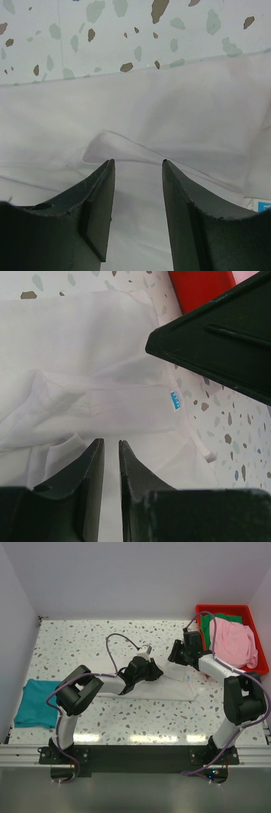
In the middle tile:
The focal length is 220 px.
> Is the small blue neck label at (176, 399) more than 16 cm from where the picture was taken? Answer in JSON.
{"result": true}
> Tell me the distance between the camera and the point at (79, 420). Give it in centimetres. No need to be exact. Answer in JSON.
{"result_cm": 17}
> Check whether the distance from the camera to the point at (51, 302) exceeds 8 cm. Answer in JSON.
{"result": true}
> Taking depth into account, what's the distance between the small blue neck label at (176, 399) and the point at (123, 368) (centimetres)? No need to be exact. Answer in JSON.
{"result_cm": 8}
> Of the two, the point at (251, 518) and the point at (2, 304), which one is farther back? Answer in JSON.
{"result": "point at (2, 304)"}
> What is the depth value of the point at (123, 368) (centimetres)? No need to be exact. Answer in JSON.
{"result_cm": 21}
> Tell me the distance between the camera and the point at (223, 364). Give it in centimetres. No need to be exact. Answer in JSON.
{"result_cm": 11}
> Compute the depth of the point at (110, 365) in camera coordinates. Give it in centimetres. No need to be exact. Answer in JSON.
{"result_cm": 20}
